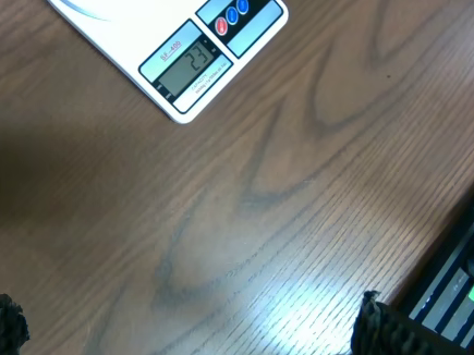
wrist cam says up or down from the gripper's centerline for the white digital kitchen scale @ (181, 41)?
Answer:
Up
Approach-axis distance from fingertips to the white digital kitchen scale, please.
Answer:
261 millimetres
